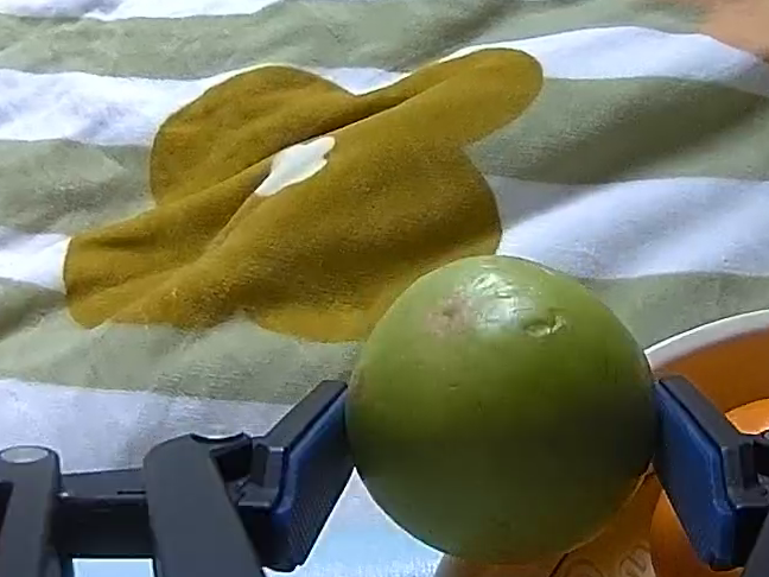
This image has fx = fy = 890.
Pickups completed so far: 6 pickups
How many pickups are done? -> 6 pickups have been completed.
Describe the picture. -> A gripper holds a round green fruit above a striped green and white cloth with a mustard-brown shape on it, next to an orange container.
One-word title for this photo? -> Fruit
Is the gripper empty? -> No, it is holding something between its jaws.
Any idea how wide the green fruit located at (502, 406) is? -> 0.047 meters
